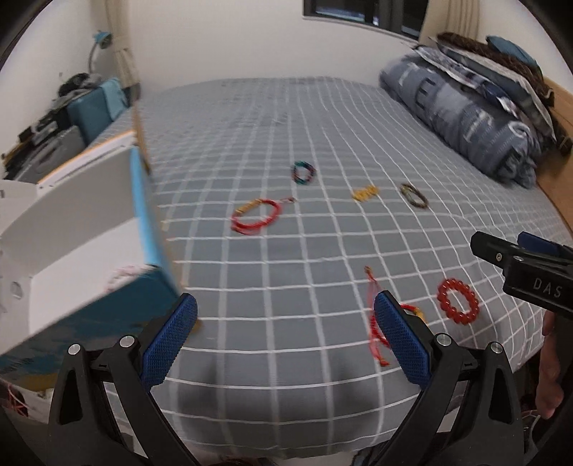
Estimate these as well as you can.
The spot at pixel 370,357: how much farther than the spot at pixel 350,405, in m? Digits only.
0.028

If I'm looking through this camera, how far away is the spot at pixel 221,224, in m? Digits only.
0.301

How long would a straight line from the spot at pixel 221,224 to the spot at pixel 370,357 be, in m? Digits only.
0.250

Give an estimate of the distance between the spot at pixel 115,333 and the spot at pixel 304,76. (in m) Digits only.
1.296

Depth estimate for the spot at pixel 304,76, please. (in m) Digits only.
0.975

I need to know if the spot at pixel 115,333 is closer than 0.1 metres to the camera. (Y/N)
N

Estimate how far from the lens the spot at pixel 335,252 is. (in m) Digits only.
0.274

